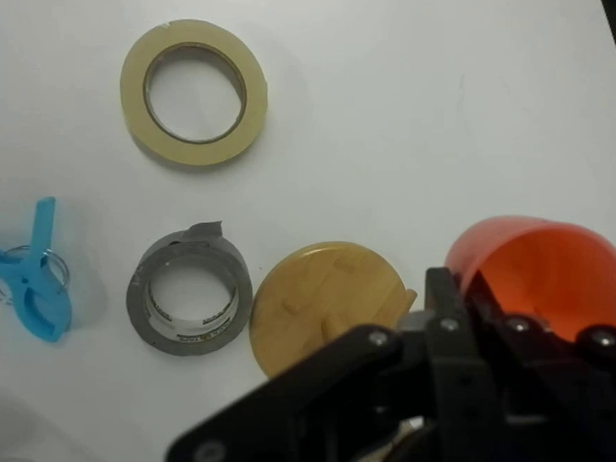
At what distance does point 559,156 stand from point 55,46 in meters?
0.49

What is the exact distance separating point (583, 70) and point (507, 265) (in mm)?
432

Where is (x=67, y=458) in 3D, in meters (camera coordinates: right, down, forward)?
(-0.222, 0.212, 0.499)

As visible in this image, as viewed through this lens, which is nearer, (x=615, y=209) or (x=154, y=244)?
(x=154, y=244)

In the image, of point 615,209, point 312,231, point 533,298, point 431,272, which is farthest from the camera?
point 615,209

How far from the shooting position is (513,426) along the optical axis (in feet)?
0.30

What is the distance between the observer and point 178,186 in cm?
47.0

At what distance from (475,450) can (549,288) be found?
12.7cm

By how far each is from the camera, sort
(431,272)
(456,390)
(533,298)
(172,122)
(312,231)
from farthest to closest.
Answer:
(312,231) > (172,122) > (533,298) > (431,272) > (456,390)

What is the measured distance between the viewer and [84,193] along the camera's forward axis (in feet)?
1.50

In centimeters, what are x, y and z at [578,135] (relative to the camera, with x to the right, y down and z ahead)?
(29.4, -10.4, 53.4)

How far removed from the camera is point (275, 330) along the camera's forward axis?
0.49 meters

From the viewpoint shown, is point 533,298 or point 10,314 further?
point 10,314

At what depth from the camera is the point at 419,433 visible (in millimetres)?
94

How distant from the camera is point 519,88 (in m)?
0.51

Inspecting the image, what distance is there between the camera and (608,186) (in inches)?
21.87

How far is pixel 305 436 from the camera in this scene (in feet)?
0.32

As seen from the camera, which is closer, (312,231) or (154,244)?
(154,244)

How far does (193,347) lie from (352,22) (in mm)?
321

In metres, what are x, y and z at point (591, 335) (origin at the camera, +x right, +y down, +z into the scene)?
(0.067, 0.025, 0.115)

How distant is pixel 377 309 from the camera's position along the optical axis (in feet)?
1.65

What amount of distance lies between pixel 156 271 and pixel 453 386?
416 mm

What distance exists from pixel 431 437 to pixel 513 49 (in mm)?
500
